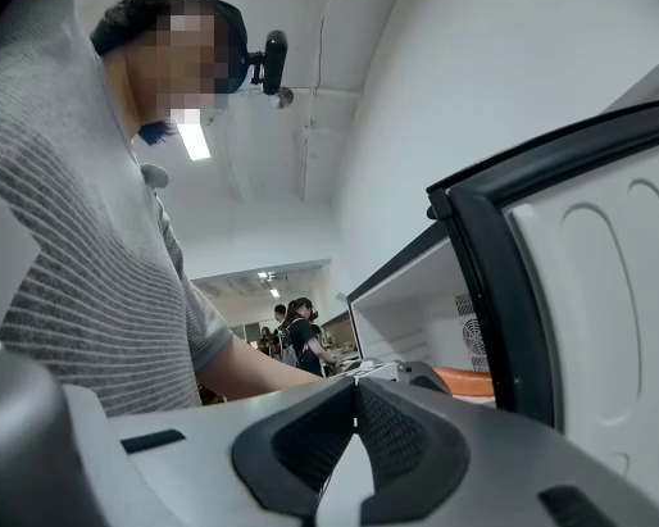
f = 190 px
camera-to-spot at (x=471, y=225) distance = 0.100 m
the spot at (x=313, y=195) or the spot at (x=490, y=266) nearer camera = the spot at (x=490, y=266)
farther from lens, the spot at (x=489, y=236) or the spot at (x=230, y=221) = the spot at (x=230, y=221)
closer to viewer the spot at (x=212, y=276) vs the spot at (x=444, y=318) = the spot at (x=444, y=318)
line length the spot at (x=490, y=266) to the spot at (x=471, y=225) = 0.028 m
